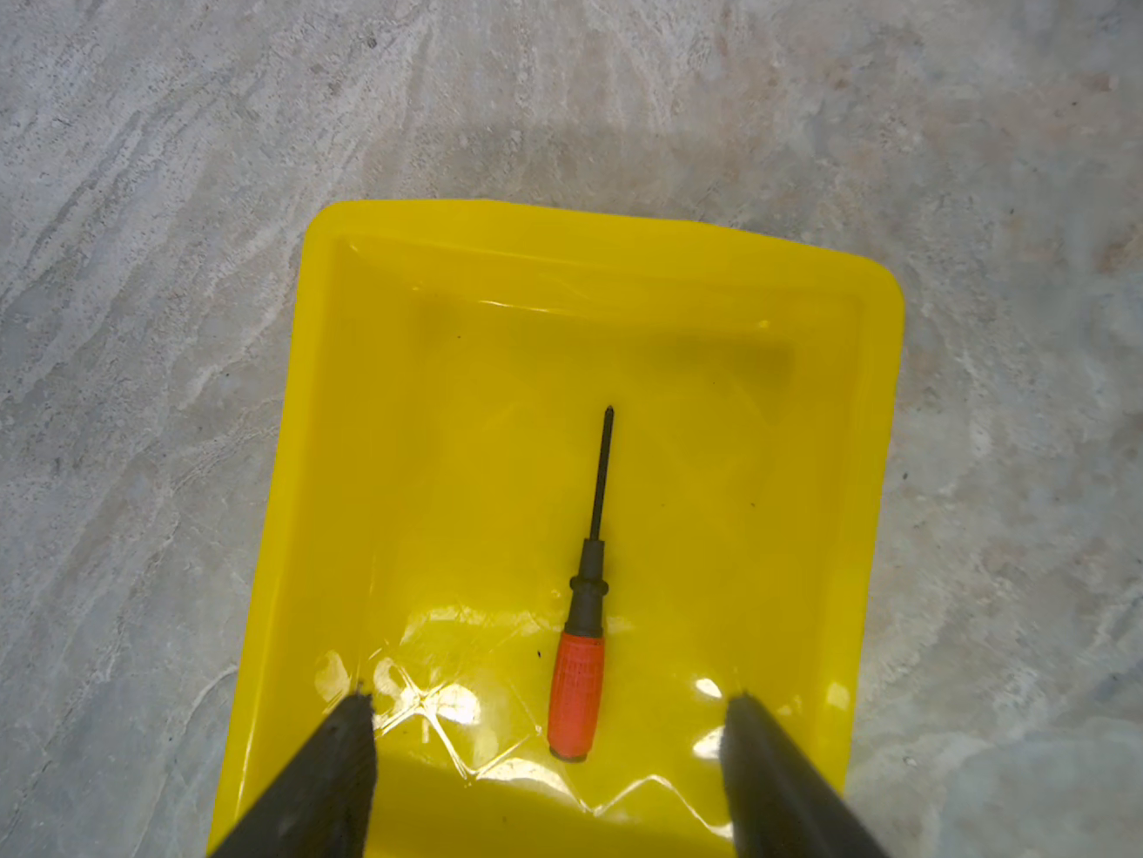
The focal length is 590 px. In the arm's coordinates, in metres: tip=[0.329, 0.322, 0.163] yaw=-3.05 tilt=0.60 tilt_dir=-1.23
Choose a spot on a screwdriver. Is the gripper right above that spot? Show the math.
Screwdriver: at (578, 668)
Where the gripper would land: (609, 570)
Gap right in the image ~ -0.011 m
Gap up in the image ~ -0.031 m
Image right, in the arm's axes = (cos(yaw), sin(yaw)) = (cos(-3.05), sin(-3.05)) = (-0.996, -0.091)
Image up, in the arm's axes = (-sin(yaw), cos(yaw)) = (0.091, -0.996)
Move = gap right * image right + gap up * image up = -0.011 * (-0.996, -0.091) + (-0.031) * (0.091, -0.996) = (0.008, 0.032) m
New position = tip + move = (0.329, 0.322) + (0.008, 0.032) = (0.337, 0.354) m
Distance to move = sqrt(0.008**2 + 0.032**2) = 0.033 m
Lined up (within 0.02 m)? 0.033 >= 0.02, so no
